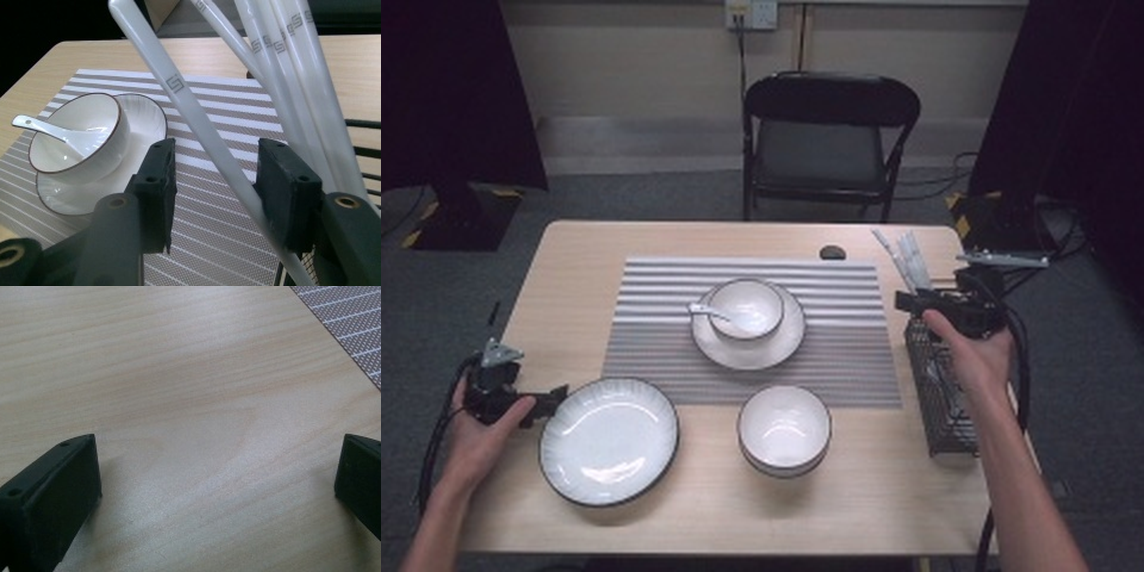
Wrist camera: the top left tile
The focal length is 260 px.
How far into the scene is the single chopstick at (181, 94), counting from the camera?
The single chopstick at (181, 94) appears at a camera distance of 8.3 cm.

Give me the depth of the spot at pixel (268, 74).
The camera sees the spot at pixel (268, 74) at a depth of 11.2 cm.

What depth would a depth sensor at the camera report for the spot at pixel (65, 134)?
The spot at pixel (65, 134) has a depth from the camera of 31.4 cm.

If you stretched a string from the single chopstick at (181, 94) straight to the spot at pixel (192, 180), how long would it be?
Straight-line distance, the single chopstick at (181, 94) to the spot at pixel (192, 180): 21.4 cm.

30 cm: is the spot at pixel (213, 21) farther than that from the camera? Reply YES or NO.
NO

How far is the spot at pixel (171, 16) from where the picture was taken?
The distance from the camera to the spot at pixel (171, 16) is 199.6 cm.

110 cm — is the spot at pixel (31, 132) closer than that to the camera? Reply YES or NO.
YES

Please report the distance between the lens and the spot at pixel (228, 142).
From the viewpoint of this photo, the spot at pixel (228, 142) is 30.4 cm away.

